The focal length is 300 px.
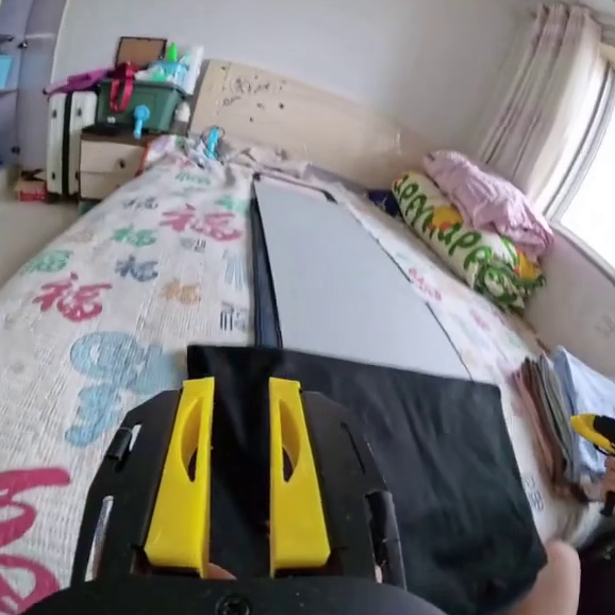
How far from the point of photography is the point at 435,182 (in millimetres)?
2212

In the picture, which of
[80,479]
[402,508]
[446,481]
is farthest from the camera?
[446,481]

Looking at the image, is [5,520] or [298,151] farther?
[298,151]

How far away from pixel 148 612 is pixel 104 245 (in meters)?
0.799

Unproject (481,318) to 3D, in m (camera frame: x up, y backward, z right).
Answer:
(-0.017, -1.350, 0.844)

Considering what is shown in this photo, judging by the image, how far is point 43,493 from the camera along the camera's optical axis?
0.617ft

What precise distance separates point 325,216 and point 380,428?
1116 mm

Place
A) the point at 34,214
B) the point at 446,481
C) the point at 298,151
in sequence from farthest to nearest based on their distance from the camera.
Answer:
1. the point at 298,151
2. the point at 34,214
3. the point at 446,481

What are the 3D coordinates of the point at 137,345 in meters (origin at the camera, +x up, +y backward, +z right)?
(-0.054, -0.437, -0.279)

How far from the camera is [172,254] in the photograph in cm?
69.6

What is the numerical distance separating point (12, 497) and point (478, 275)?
2.088 meters

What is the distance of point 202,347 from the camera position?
1.541ft

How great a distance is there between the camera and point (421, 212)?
2108 mm

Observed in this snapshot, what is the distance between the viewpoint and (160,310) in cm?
51.9

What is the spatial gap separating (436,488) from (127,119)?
2630 mm

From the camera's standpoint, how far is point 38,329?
35.6 cm

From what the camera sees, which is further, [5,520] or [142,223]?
[142,223]

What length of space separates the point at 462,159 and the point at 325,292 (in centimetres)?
199.1

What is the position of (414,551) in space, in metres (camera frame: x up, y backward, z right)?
(-0.326, -0.319, 0.173)

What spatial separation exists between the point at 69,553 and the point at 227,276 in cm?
62.4

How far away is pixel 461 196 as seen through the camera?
6.006 feet

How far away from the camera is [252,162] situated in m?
1.994

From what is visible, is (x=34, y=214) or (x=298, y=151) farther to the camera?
(x=298, y=151)
